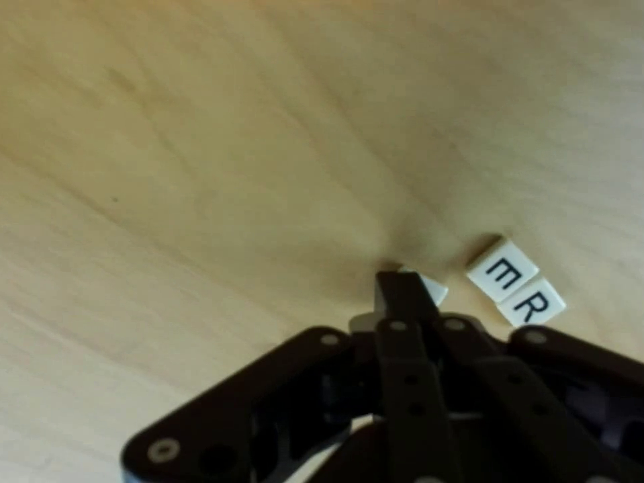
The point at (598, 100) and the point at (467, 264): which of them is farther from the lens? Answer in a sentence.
From the camera's viewpoint, the farther of the point at (598, 100) and the point at (467, 264) is the point at (467, 264).

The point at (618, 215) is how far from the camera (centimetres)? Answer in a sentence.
Relative to the camera, the point at (618, 215) sits at a depth of 16.6 cm.

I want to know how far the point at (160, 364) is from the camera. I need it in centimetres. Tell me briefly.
The scene depth at the point at (160, 364) is 18.8 cm.

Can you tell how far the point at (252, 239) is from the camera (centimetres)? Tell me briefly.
The point at (252, 239) is at a depth of 16.4 cm.

